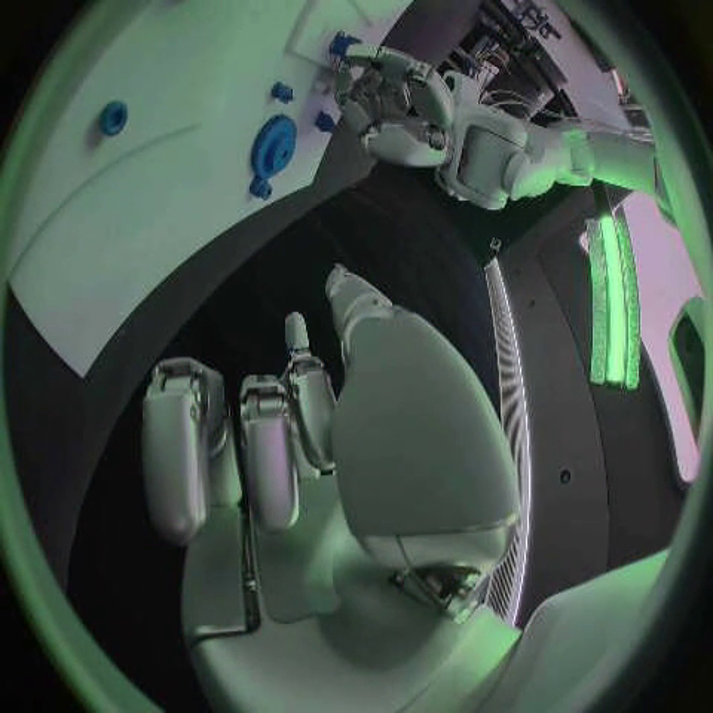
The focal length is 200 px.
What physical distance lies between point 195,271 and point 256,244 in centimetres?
13.4

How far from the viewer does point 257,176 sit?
0.179 metres

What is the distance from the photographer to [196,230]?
0.507 ft

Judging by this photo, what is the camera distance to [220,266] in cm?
25.5

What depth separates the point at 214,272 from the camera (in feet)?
0.816

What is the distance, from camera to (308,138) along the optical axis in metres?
0.213

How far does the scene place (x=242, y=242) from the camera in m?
0.276

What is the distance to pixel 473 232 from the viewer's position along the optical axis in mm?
2279

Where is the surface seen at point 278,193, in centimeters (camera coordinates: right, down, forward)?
(-11.0, -19.8, 25.6)

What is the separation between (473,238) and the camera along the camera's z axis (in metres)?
2.313

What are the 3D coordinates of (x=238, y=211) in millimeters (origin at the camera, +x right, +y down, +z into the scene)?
(-137, -142, 199)

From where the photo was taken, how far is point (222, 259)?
0.816 ft

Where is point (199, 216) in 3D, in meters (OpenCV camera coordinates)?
(-0.149, -0.111, 0.146)
